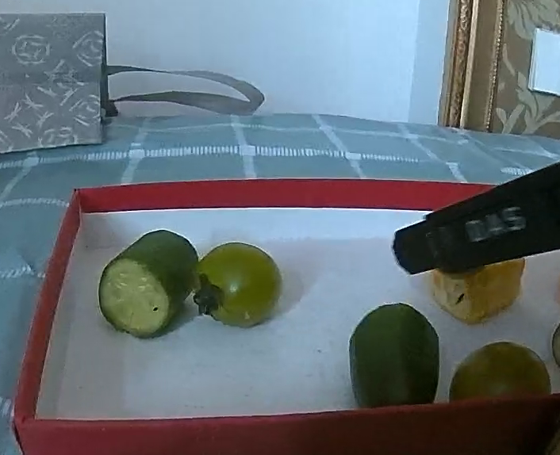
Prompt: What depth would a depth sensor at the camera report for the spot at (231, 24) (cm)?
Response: approximately 76.8 cm

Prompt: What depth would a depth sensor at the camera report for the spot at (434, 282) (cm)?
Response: approximately 27.8 cm

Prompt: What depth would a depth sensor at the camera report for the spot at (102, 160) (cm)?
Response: approximately 46.4 cm

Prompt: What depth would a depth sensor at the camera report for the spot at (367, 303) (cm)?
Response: approximately 27.1 cm

